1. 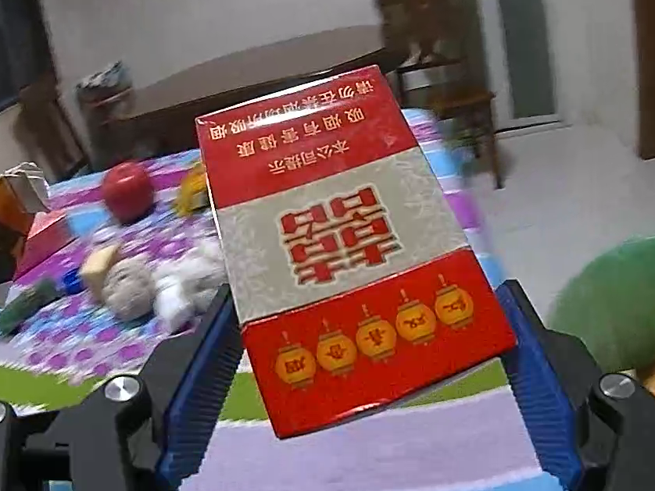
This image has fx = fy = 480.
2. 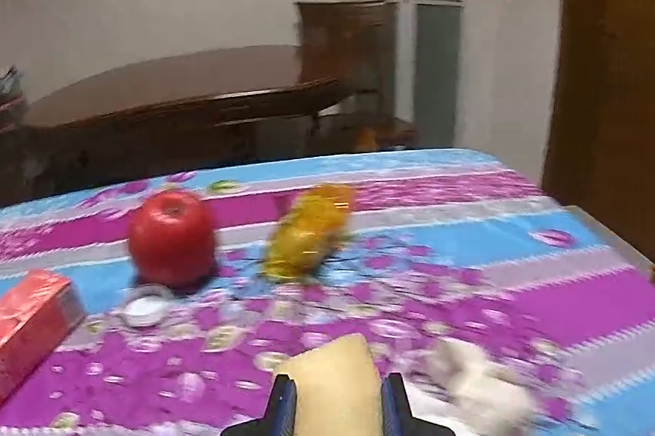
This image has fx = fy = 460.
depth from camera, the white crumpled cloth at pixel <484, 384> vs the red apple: closer
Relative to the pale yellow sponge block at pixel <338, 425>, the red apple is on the left in the image.
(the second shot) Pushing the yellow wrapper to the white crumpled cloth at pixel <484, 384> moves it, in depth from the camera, closer
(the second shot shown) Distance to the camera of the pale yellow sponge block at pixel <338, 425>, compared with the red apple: closer.
